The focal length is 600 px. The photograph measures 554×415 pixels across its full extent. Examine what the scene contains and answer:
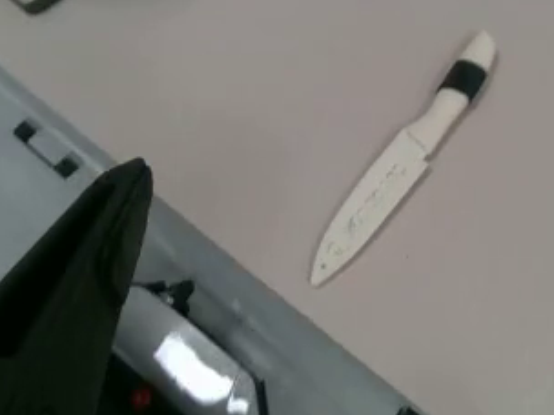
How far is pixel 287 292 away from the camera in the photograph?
323mm

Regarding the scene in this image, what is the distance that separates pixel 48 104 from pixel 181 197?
10.7 centimetres

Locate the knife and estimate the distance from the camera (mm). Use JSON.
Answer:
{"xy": [403, 175], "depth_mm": 327}

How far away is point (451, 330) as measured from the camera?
303mm

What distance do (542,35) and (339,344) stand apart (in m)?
0.220

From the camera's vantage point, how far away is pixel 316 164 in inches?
13.28

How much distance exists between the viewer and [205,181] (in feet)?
1.128

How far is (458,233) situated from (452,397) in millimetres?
85

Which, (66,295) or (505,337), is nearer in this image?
(66,295)

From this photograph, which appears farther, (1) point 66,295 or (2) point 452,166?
(2) point 452,166

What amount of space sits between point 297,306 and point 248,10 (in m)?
0.188

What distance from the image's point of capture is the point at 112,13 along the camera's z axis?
38.7 centimetres

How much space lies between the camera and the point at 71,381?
0.088 meters

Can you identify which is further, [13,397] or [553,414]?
[553,414]

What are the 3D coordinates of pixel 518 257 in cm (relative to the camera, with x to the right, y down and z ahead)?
(12.9, 2.7, 30.8)

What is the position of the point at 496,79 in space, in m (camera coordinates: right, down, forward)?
(0.130, -0.076, 0.340)

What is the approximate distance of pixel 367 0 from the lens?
14.40 inches

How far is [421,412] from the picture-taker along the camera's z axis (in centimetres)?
29.8
